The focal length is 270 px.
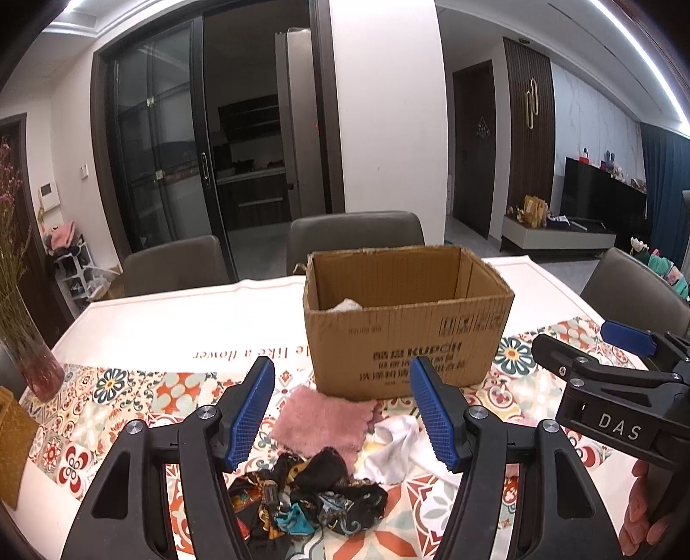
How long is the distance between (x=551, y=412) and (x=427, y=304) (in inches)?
10.45

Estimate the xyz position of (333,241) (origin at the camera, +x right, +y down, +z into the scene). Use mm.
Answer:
(-22, -135, 690)

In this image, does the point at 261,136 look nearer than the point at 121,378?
No

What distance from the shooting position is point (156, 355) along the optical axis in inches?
16.43

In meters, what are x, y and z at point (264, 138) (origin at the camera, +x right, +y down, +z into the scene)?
(-1.024, -2.034, 2.954)

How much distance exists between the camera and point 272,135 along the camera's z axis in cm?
294.5

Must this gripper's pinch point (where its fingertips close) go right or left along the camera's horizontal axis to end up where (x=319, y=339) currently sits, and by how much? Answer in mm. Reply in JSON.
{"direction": "left", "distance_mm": 22}

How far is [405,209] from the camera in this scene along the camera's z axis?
140.2 cm

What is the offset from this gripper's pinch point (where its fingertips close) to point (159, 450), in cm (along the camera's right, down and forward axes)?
(-5.8, 1.5, -7.2)

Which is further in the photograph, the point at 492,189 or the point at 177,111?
the point at 492,189

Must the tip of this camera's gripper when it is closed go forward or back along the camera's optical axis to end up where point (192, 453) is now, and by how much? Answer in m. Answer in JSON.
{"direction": "back", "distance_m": 0.075}

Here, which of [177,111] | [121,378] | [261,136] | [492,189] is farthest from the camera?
[261,136]

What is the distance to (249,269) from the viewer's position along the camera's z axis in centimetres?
232.7

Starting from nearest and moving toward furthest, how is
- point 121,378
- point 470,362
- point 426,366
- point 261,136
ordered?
point 426,366
point 470,362
point 121,378
point 261,136

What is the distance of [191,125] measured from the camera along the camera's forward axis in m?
1.109

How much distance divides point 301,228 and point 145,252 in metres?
0.483

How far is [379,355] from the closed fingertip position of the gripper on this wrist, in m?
0.156

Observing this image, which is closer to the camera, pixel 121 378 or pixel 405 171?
pixel 121 378

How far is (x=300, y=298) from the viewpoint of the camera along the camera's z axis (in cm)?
55.9

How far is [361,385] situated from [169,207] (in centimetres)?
165.9

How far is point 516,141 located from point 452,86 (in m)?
1.529

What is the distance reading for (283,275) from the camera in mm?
2153

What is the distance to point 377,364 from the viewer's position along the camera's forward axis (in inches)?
11.19

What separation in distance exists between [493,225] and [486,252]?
39.1cm

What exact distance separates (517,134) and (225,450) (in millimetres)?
2863

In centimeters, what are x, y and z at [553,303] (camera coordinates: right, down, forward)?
(48.4, 2.5, 46.4)

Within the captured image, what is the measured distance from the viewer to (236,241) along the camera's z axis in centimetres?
298.1
